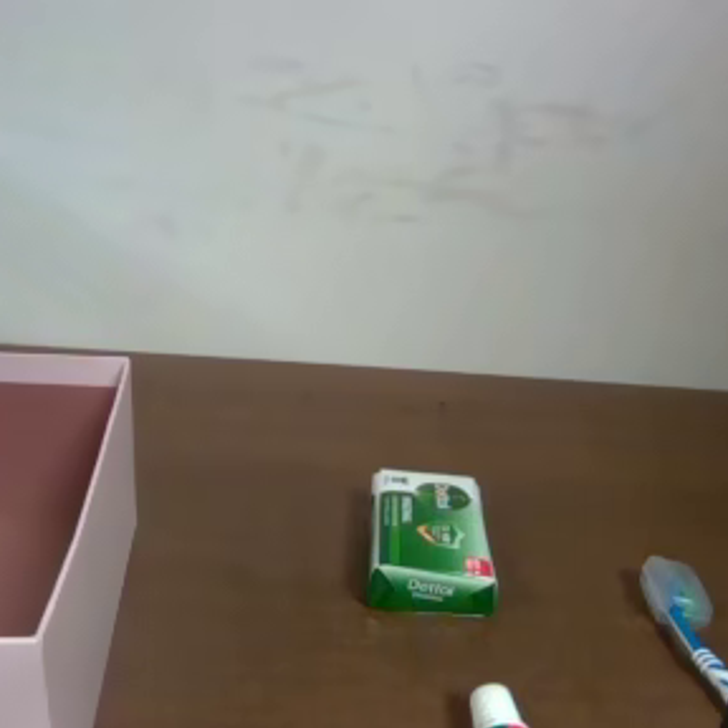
* **the green carton width (real) (millimetres):** 53
* **estimated depth of the green carton (millimetres):** 365
